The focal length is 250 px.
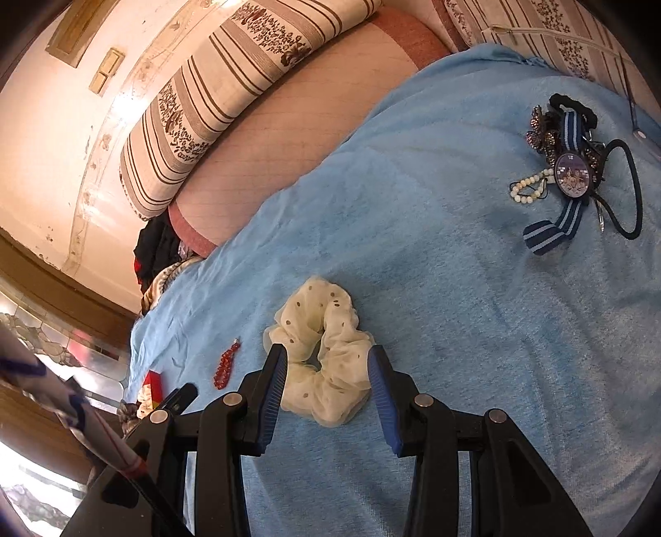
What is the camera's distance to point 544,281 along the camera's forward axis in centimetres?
12.2

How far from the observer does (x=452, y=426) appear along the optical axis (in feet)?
0.20

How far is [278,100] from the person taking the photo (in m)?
0.39

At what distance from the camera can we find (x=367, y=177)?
30.3 centimetres

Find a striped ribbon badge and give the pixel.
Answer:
(574,174)

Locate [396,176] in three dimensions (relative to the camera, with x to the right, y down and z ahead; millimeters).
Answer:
(81, -127, 267)

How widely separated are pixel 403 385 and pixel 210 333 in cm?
38.6

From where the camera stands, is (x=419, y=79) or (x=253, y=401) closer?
(x=253, y=401)

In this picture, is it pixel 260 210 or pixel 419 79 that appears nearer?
pixel 419 79

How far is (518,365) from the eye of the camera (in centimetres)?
11.7

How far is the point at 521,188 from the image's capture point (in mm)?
159

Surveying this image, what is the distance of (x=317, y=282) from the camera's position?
0.24 metres

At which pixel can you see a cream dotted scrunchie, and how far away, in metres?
(322, 355), 0.207 metres

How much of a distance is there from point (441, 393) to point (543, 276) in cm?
10.5

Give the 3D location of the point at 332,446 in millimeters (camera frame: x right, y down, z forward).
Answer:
(5, 131, 177)

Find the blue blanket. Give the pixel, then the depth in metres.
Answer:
(455, 310), 0.164 metres

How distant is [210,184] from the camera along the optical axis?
499mm

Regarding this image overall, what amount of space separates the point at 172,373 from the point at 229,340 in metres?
0.24

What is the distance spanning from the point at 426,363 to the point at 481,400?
4.9cm

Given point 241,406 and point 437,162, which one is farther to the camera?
point 437,162
